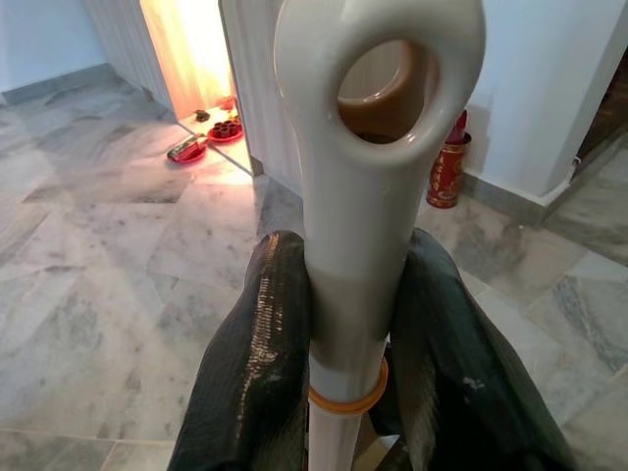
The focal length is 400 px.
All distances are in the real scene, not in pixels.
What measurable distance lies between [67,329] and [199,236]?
42.5 cm

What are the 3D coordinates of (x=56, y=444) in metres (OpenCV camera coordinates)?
(-0.537, 0.433, 0.824)

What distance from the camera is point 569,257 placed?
3.545 ft

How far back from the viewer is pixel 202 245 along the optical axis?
47.87 inches

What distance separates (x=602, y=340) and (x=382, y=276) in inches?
41.72

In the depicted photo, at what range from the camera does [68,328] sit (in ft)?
3.357

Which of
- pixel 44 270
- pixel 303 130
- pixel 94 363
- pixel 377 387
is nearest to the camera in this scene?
pixel 303 130

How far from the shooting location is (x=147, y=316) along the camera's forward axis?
1034 mm

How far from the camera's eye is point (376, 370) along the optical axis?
0.340 feet

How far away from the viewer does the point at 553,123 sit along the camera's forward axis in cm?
99.6

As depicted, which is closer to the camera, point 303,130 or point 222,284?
point 303,130

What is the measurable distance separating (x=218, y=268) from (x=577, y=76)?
101.3cm

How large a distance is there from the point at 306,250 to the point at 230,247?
1.151 meters

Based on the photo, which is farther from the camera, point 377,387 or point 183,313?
point 183,313

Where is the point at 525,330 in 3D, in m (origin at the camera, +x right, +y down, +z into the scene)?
(0.482, 0.221, 0.925)

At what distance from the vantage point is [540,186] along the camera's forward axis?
3.634 ft

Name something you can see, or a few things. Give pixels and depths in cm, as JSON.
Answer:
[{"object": "broom handle", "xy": [358, 226], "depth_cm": 6.8}]

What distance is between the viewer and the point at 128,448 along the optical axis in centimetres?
80.8
